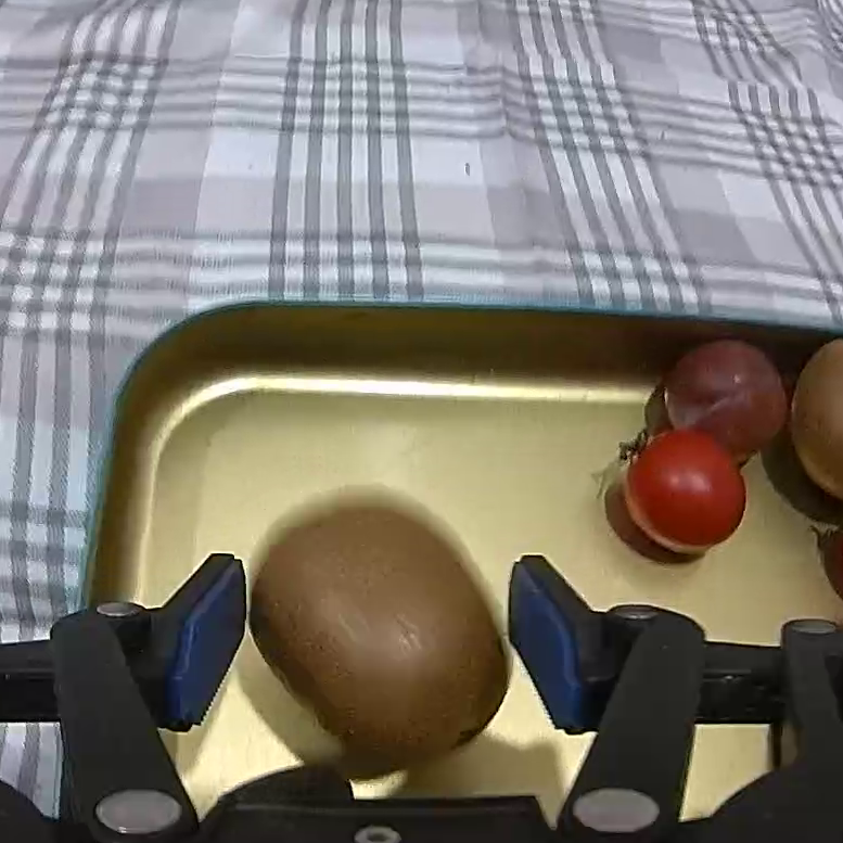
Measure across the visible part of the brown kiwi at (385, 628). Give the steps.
Physical size ≈ 4.0 cm
Opposite edges: (292, 692), (468, 571)
Size in the image = √((468 − 292)² + (692 − 571)²) = 214 px
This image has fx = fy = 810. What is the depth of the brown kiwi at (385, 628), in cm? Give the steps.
Distance = focal length × physical size ÷ size in the image = 810 × 4.0 ÷ 214 = 15.1 cm
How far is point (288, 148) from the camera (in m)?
0.28
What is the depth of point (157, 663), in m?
0.10
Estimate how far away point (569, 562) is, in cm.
22.8
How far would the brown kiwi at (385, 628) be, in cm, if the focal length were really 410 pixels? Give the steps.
Distance = focal length × physical size ÷ size in the image = 410 × 4.0 ÷ 214 = 7.7 cm
